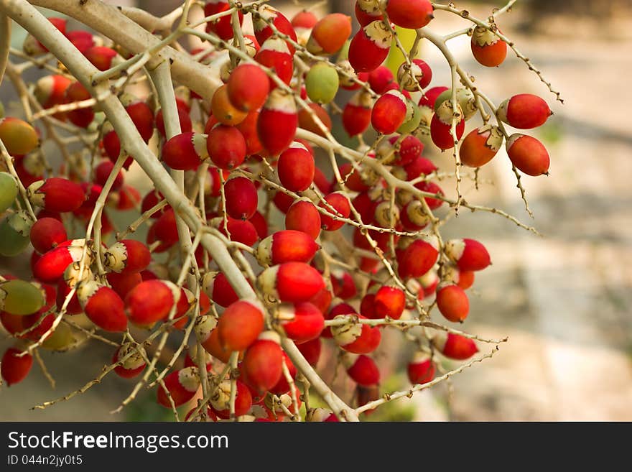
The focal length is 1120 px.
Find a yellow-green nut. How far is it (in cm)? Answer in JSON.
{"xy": [322, 83], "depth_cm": 62.1}
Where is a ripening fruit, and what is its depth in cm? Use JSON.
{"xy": [277, 122], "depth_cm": 51.0}
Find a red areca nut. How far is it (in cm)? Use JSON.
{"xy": [291, 281], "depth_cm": 50.2}
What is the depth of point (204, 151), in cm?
56.6
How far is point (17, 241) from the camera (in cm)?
63.5
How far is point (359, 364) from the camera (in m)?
0.730
